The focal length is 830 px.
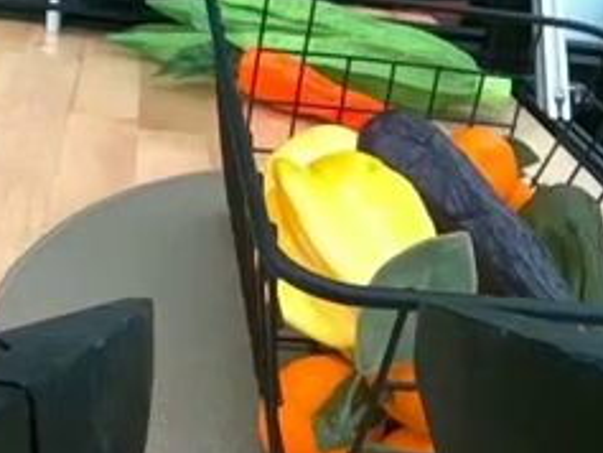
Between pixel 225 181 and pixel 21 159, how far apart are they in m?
0.12

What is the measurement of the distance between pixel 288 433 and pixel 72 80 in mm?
392

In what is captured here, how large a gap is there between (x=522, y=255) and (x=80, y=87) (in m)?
0.38

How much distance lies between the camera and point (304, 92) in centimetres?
64.9

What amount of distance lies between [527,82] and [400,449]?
0.56m

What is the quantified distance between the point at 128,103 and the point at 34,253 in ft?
0.71

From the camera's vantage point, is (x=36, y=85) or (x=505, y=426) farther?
(x=36, y=85)

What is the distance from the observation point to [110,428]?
8.0 cm

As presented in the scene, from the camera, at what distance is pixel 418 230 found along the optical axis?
32.2cm

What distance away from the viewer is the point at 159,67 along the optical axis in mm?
663

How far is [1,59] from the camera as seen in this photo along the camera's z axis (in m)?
0.61

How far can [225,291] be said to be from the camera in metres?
0.40

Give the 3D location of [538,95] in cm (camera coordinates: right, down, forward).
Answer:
(19.9, -11.2, 72.0)

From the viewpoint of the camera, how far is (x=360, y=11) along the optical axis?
75.5 centimetres

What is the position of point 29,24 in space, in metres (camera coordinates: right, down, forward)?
(-0.240, -0.178, 0.696)

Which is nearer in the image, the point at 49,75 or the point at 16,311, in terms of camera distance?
the point at 16,311

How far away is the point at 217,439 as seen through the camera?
12.44 inches

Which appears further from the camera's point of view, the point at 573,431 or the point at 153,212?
the point at 153,212

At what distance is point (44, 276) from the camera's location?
383 mm

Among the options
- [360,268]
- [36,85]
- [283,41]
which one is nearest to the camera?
[360,268]

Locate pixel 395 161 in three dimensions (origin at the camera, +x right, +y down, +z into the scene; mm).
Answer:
(40, -29, 369)

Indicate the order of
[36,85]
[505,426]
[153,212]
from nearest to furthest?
[505,426] → [153,212] → [36,85]

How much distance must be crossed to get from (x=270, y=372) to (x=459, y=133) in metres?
0.20
